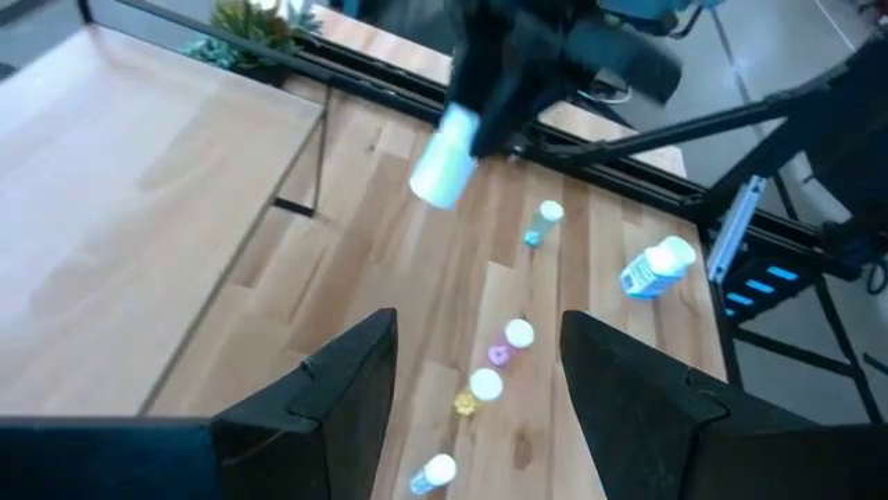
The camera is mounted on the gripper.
**Planning a pinch grasp on the small white-capped bottle at (658, 268): how wide is it? I need it in cm.**
5.2

**In this picture, how far from the camera is the white cap at (486, 382)? I need it in cm.**
37.6

**The length of the small white-capped bottle at (658, 268) is what? I need it in cm.**
9.2

